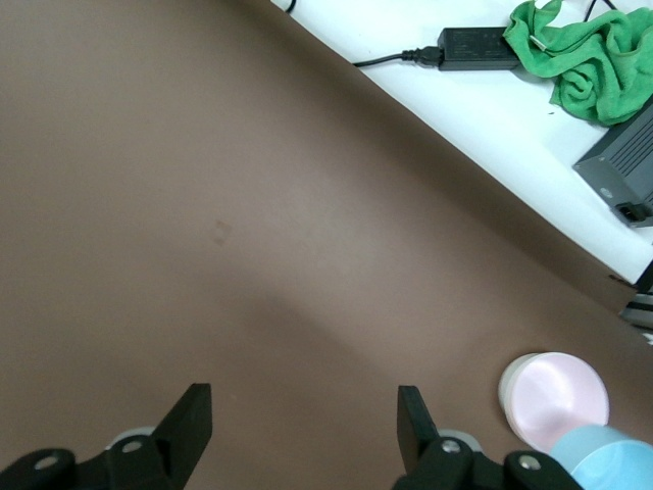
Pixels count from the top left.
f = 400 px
The lateral correction needed for the blue bowl at 613,460 is to the right.
According to the wrist camera, the blue bowl at 613,460 sits relative to the claw's center line at 18.3 cm down.
